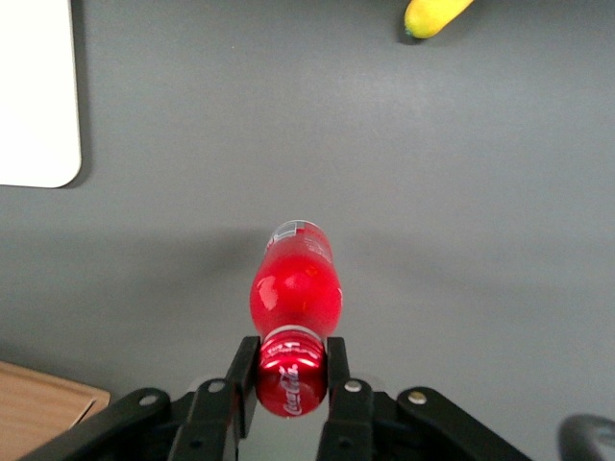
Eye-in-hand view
From the lens, the surface at (514,307) is about 20.3 inches away.
The camera sees the tray seen at (38,96) at a depth of 15.8 inches.
The distance between the lens and the surface at (376,191) is 18.1 inches.
The camera sees the surface at (241,27) at a depth of 16.0 inches.
The depth of the surface at (215,154) is 17.1 inches.
